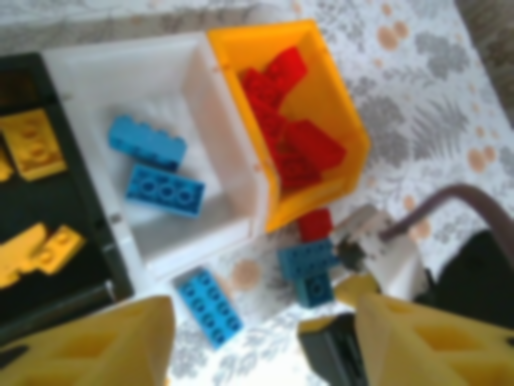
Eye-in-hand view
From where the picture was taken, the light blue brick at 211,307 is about 27.5 centimeters away.
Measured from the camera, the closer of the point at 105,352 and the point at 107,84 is the point at 105,352.
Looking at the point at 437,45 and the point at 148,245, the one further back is the point at 437,45.
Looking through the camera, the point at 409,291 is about 21.7 centimeters away.
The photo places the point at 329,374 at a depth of 24.0 centimeters.
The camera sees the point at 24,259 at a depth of 21.8 centimeters.
